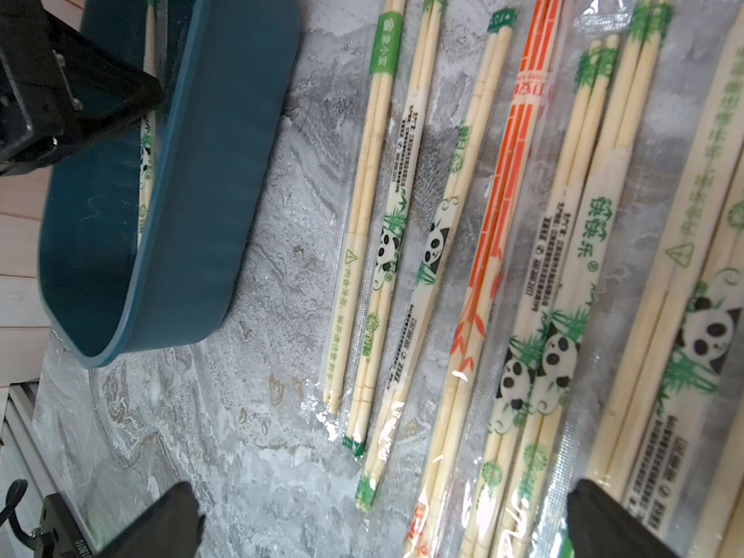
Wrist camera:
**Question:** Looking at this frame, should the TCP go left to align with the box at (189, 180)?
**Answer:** Yes

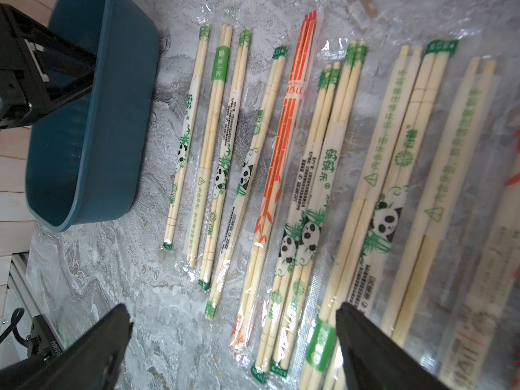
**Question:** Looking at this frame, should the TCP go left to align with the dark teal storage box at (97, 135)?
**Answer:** Yes

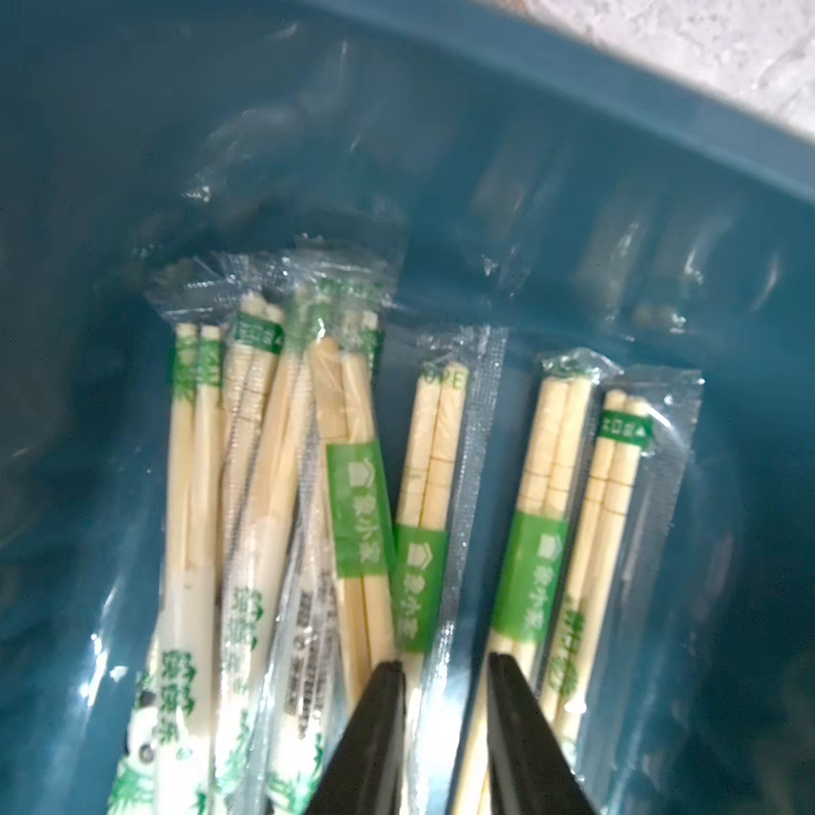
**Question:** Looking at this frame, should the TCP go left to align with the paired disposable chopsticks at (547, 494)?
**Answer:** No

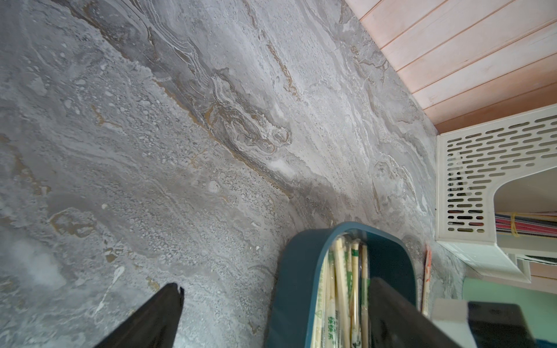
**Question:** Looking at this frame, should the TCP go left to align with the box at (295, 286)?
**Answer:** No

